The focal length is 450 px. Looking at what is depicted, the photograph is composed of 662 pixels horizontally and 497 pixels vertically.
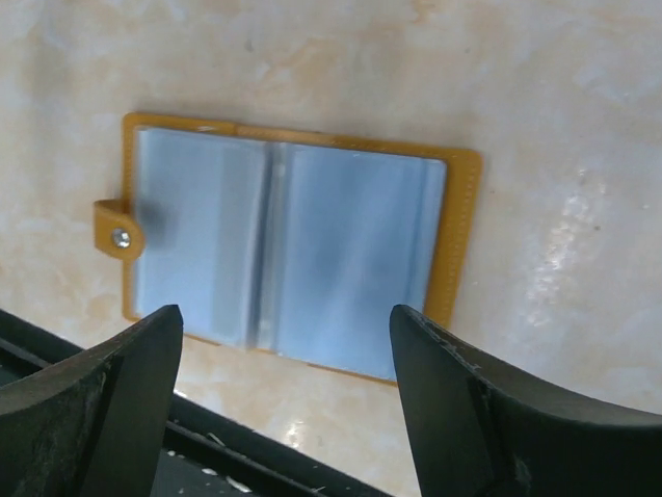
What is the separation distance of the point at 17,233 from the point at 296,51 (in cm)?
18.4

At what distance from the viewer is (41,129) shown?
21.9cm

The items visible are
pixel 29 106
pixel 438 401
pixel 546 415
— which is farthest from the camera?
pixel 29 106

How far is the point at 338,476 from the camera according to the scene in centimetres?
22.6

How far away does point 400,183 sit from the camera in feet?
0.584

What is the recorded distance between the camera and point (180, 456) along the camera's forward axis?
24.2cm

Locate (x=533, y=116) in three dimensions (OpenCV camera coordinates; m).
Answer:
(0.074, -0.048, 0.170)

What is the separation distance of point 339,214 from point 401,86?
0.055 metres

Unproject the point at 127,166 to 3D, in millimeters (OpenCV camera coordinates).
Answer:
(-99, -40, 211)

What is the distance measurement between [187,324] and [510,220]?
0.150 m

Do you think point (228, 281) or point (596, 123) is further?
point (228, 281)

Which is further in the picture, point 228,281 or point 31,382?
point 228,281

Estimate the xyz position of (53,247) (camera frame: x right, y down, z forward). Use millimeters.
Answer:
(-151, 0, 233)

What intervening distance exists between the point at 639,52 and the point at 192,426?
0.259 metres

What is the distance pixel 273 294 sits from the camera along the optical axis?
0.649 ft

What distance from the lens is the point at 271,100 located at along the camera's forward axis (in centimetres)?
19.0

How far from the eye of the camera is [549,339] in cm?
18.6

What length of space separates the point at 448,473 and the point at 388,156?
0.381 feet

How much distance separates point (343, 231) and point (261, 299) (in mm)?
49

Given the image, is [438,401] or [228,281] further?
[228,281]

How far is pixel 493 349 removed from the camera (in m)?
0.192

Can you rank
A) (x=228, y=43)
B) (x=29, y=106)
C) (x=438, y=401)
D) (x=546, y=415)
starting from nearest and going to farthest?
(x=546, y=415), (x=438, y=401), (x=228, y=43), (x=29, y=106)

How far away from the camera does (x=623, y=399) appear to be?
0.606 feet
